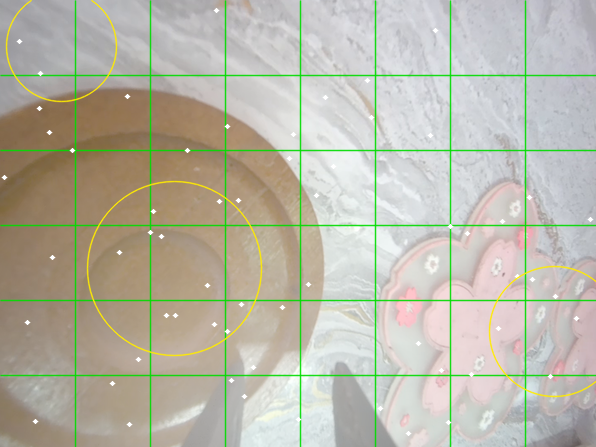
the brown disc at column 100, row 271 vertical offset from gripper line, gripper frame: Up 0.041 m.
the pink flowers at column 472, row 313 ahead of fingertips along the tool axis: 0.057 m.
